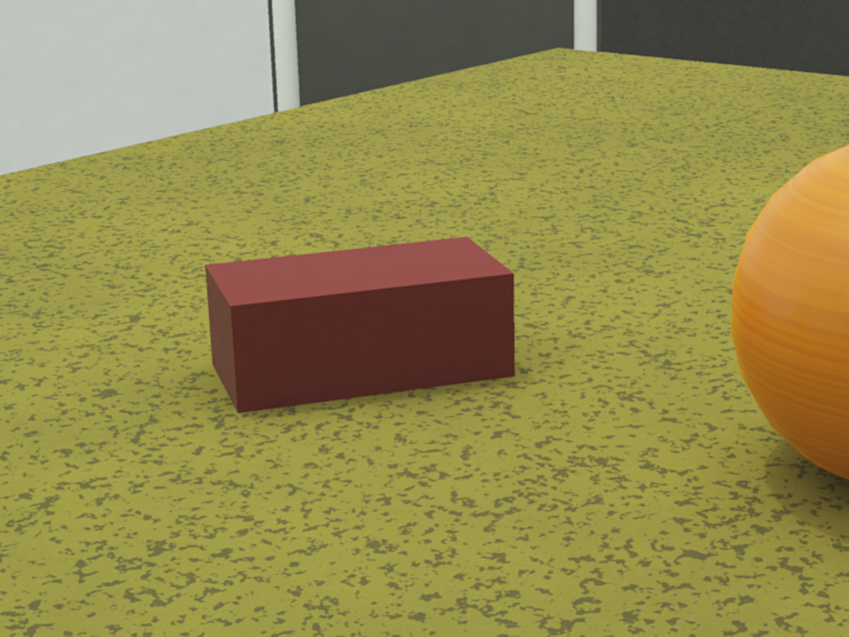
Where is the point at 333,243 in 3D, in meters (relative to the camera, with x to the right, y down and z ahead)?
(-0.027, -0.022, 0.469)

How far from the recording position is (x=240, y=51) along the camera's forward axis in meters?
3.508

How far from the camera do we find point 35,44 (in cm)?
349.8

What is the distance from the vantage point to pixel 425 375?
353mm

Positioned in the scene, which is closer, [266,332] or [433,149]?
[266,332]

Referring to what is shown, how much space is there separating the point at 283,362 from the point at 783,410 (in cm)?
11.2

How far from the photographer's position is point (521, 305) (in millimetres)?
408

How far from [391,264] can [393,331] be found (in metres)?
0.020

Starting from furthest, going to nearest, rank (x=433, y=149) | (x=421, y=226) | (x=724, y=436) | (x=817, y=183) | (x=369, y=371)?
(x=433, y=149), (x=421, y=226), (x=369, y=371), (x=724, y=436), (x=817, y=183)

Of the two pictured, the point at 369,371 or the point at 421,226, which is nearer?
the point at 369,371

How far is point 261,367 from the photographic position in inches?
13.42

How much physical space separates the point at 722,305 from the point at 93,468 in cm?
17.0

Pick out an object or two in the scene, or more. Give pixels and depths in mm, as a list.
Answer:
- block (359, 322): 344 mm

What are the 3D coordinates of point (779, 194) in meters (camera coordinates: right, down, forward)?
(0.065, -0.023, 0.292)

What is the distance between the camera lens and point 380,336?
34.7 cm

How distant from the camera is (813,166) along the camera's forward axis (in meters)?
0.289

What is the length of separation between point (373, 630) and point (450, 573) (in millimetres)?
22

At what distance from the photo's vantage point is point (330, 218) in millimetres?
498
